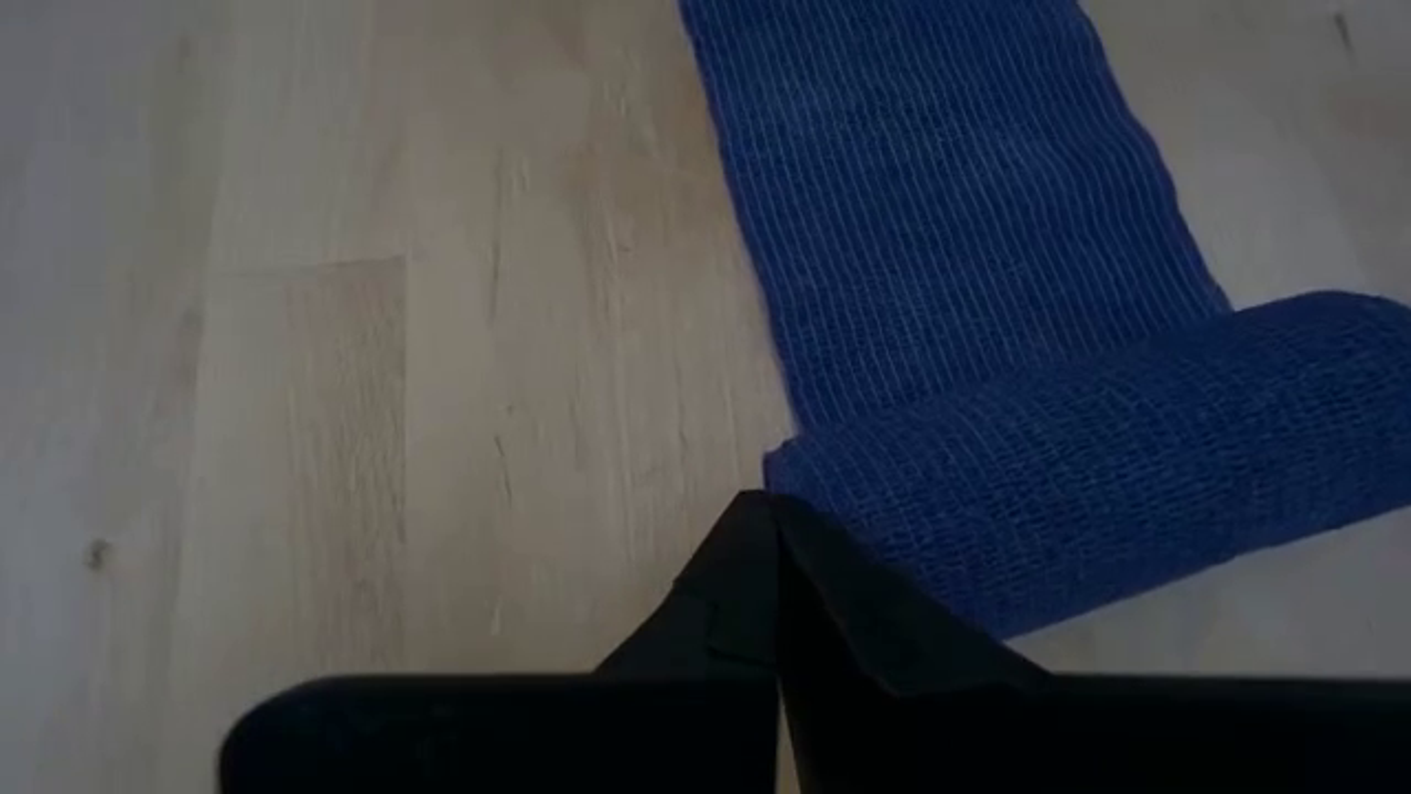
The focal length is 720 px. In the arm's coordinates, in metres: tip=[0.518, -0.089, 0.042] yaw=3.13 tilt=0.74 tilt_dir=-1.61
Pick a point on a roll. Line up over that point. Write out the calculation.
Roll: pixel (849, 473)
Spot straight below the gripper: (762, 557)
Offset right in the picture ≈ 0.013 m
Offset up in the picture ≈ 0.010 m
Picture right, in the arm's axes = (cos(yaw), sin(yaw)) = (cos(3.13), sin(3.13)) = (-1.000, 0.012)
Picture up, in the arm's axes = (-sin(yaw), cos(yaw)) = (-0.012, -1.000)
Move = offset right · picture right + offset up · picture up = 0.013 · (-1.000, 0.012) + 0.010 · (-0.012, -1.000) = (-0.013, -0.010) m
New position = tip + move = (0.518, -0.089) + (-0.013, -0.010) = (0.505, -0.099) m
Length of the move = √((-0.013)² + (-0.010)²) = 0.016 m
Lined up to begin with (within 0.02 m)? 0.016 < 0.02, so yes
